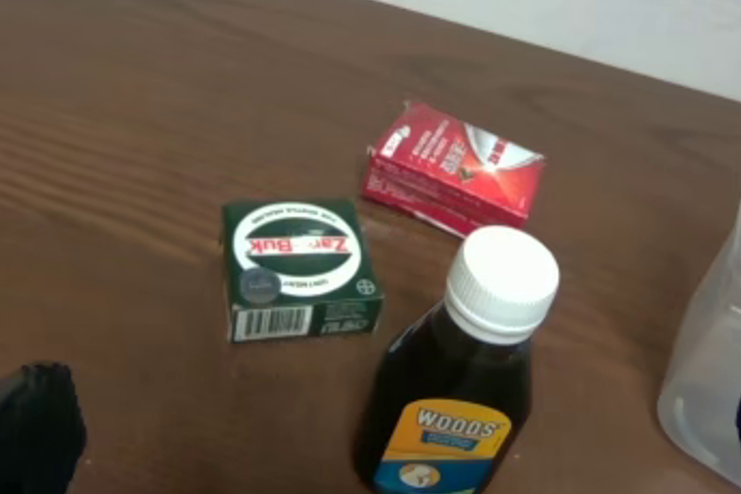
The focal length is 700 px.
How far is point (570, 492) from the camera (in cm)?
26.8
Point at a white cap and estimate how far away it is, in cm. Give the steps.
Location: (505, 273)
Edges: (474, 337), (526, 234)
Size in pixels = √((526 − 474)² + (337 − 234)²) = 115 px
Actual size ≈ 3.4 cm
Distance from the camera = focal length × actual size / size in pixels = 700 × 3.4 / 115 = 20.7 cm
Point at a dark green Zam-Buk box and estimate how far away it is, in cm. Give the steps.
Location: (299, 273)
Edges: (229, 273), (370, 265)
Size in pixels = √((370 − 229)² + (273 − 265)²) = 141 px
Actual size ≈ 6.0 cm
Distance from the camera = focal length × actual size / size in pixels = 700 × 6.0 / 141 = 29.8 cm
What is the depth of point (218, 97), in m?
0.43
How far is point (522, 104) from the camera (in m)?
0.52
